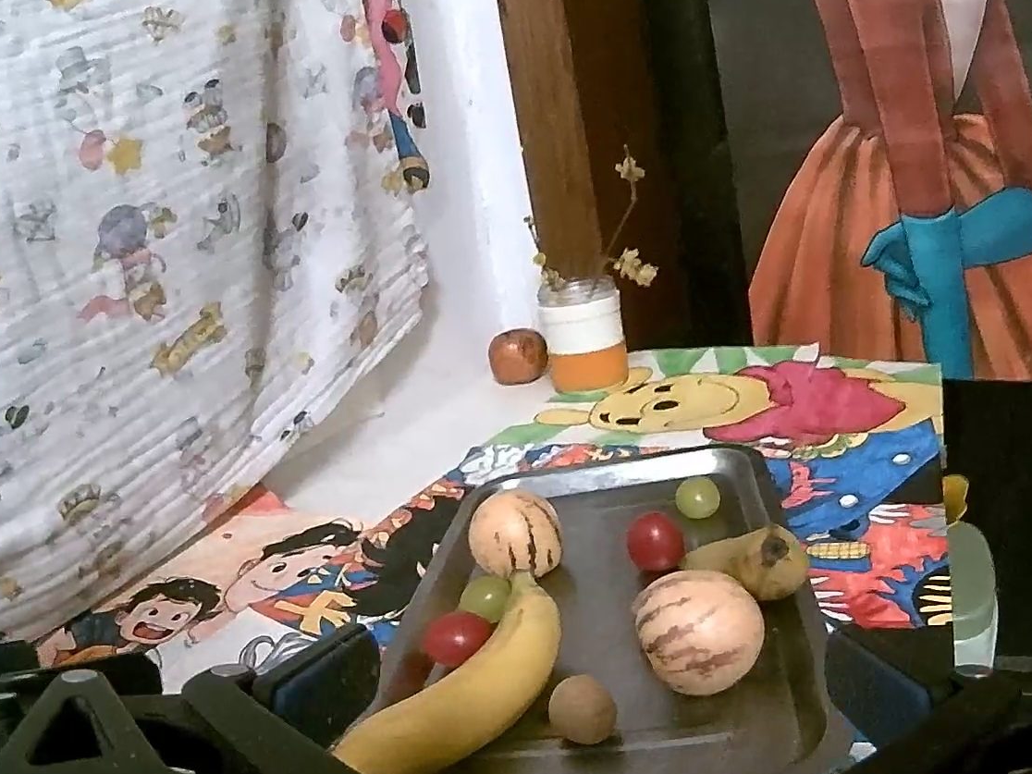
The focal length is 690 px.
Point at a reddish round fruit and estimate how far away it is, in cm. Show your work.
Location: (518, 355)
Opposite edges: (517, 328), (517, 385)
Apparent size = 385 - 328 = 57 px
Actual size ≈ 6.2 cm
Distance from the camera = focal length · actual size / apparent size = 690 · 6.2 / 57 = 75.1 cm
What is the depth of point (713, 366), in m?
0.685
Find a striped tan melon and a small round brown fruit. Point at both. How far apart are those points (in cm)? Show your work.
Striped tan melon: pixel (698, 631), depth ≈ 25.7 cm
Small round brown fruit: pixel (583, 708), depth ≈ 25.7 cm
Offset in the image plane ≈ 5.4 cm
Depth offset = 25.7 - 25.7 = 0.0 cm
Total distance = √(offset in the image plane² + depth offset²) = √(5.4² + 0.0²) = 5.4 cm
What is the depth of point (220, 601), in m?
0.410
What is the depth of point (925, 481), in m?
0.392
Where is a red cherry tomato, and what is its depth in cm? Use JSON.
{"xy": [456, 638], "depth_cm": 31.3}
